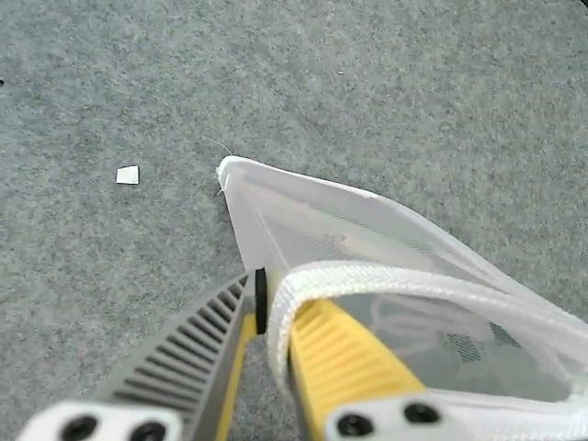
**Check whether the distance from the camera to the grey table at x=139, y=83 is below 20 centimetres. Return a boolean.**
False

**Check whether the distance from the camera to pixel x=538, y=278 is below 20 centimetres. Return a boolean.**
False

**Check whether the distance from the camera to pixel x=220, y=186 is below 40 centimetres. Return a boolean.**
True

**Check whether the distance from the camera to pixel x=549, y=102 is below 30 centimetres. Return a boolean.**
False

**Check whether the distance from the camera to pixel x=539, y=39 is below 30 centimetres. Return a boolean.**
False

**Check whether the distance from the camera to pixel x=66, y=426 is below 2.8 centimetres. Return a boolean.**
False

